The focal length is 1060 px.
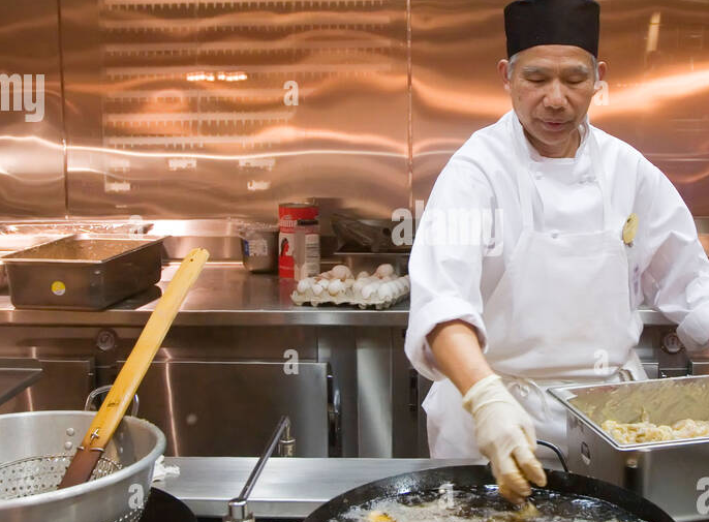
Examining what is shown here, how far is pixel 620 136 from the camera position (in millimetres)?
4218

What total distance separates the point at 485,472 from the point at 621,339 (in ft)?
3.07

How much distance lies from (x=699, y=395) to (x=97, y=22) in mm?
3256

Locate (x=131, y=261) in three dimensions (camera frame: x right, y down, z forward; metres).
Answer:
(-0.76, 0.00, 3.71)

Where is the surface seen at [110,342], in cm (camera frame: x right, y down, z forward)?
(-81, 27, 359)

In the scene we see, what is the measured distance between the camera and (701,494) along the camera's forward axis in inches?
58.3

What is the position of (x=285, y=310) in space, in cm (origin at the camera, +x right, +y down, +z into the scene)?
(-23, 17, 353)

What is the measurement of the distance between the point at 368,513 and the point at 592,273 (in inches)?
42.5

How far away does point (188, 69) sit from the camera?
4.43 meters

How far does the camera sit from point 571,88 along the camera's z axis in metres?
2.19

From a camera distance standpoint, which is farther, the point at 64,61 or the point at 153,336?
the point at 64,61

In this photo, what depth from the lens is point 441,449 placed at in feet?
8.10

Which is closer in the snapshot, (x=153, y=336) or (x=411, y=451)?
(x=153, y=336)

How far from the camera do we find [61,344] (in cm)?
363

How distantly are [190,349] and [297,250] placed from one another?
0.62 m

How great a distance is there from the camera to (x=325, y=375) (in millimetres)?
3566

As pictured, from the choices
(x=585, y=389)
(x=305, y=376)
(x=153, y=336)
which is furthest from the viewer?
(x=305, y=376)

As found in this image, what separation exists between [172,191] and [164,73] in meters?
0.48

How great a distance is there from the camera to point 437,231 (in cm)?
213

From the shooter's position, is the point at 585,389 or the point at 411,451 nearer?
the point at 585,389

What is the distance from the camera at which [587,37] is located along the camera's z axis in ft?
7.17

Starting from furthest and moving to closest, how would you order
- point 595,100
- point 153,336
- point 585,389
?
point 595,100, point 585,389, point 153,336

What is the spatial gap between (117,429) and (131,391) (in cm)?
9
